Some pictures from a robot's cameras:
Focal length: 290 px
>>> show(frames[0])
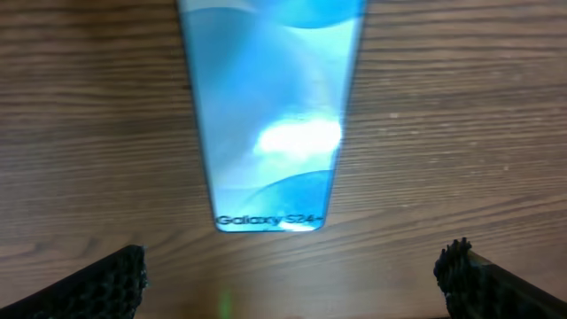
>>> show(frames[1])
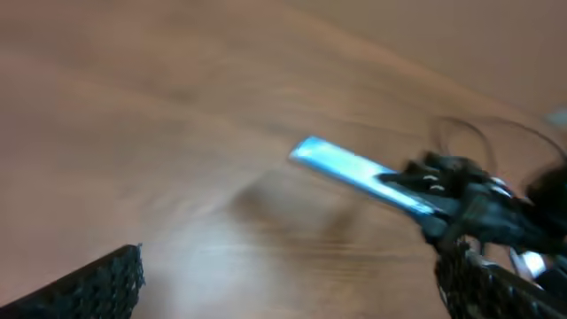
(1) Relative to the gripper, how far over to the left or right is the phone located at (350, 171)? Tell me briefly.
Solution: Roughly 7.4 centimetres right for the phone located at (350, 171).
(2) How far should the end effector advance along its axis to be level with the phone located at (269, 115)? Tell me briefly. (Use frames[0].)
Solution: 6.9 centimetres in the pointing direction.
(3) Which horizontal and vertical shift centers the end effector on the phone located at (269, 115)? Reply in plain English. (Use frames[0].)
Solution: 0.7 centimetres left and 2.8 centimetres up to line up with the phone located at (269, 115).
